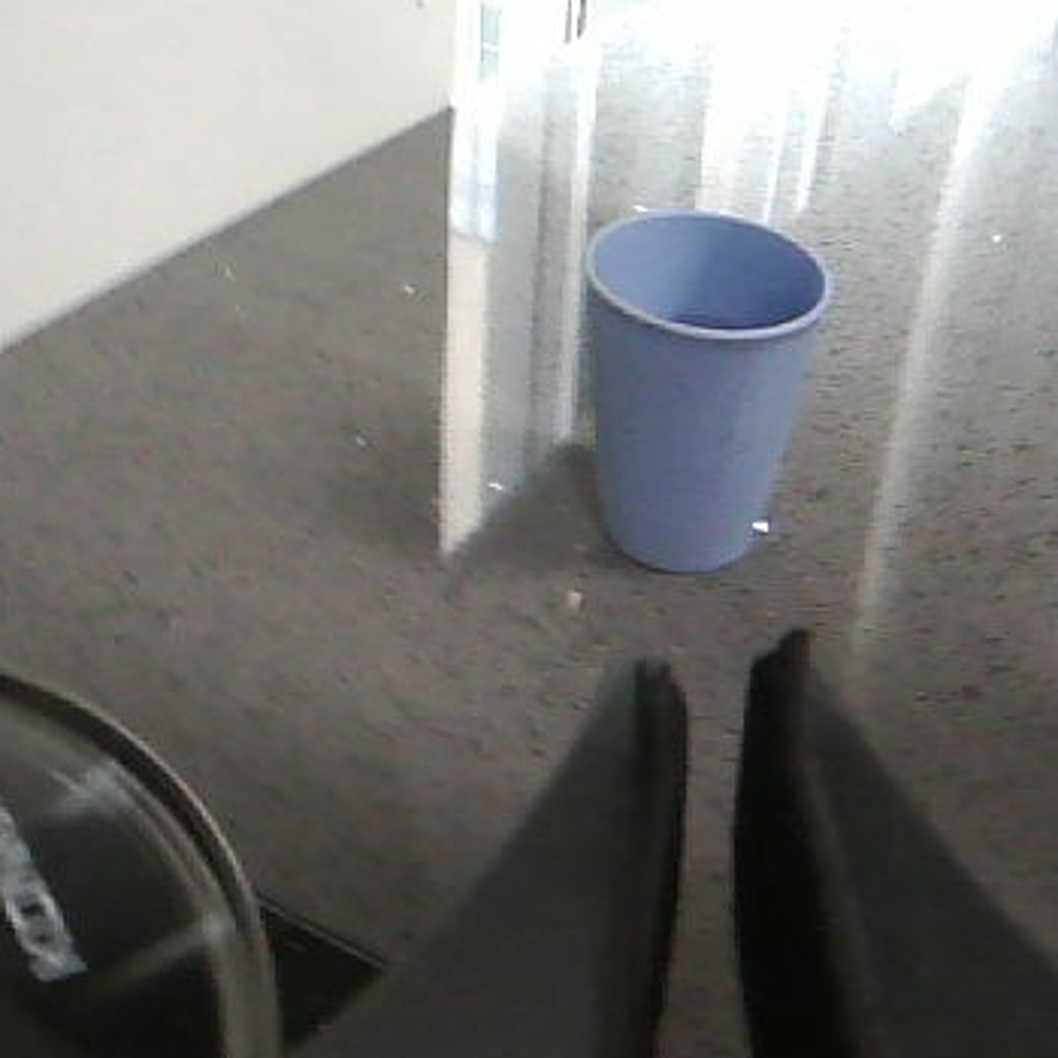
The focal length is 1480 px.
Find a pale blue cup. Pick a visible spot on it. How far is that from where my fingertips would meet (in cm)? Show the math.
Where the fingertips would meet: pixel (716, 765), depth ≈ 11.6 cm
Pale blue cup: pixel (702, 303), depth ≈ 52.1 cm
Ahead = object depth - fingertip depth = 52.1 - 11.6 = 40.5 cm
Right of the fingertips ≈ -0.6 cm
Down from the fingertips ≈ -4.6 cm
Total distance = √(ahead² + right² + down²) = √(40.5² + (-0.6)² + (-4.6)²) = 40.8 cm
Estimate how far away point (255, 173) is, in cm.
69.4
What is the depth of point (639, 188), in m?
0.773
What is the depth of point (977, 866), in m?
0.437
